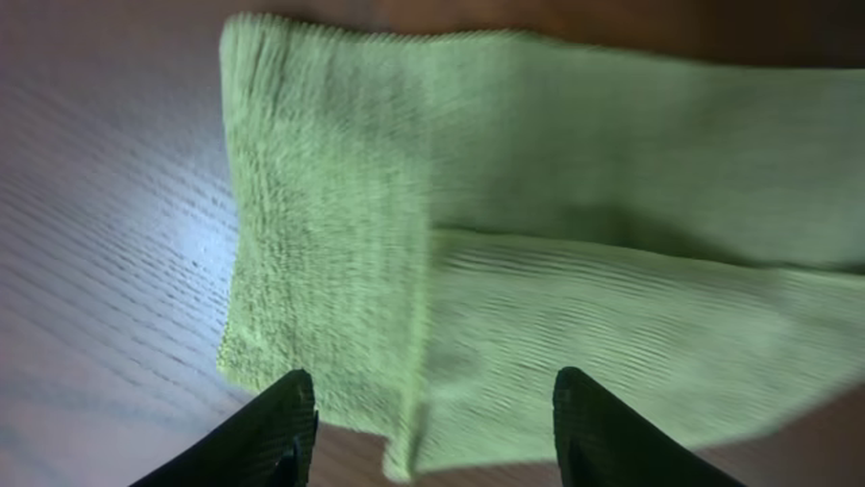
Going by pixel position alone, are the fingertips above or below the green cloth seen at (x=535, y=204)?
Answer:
Below
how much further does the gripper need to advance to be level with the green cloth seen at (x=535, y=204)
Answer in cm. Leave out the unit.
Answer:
8.8
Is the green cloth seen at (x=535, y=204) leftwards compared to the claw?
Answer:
Nope
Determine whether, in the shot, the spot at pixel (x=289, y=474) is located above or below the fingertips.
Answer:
Below
